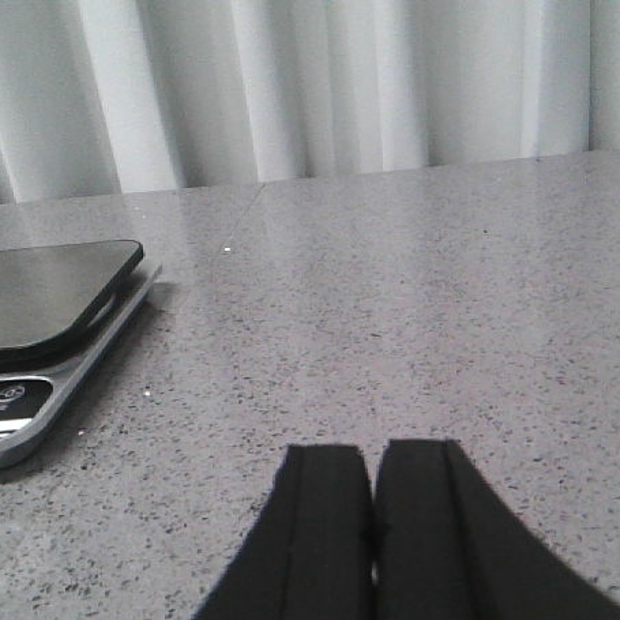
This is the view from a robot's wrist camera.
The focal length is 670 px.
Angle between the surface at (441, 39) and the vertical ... 1°
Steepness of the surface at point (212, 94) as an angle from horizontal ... 90°
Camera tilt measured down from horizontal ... 24°
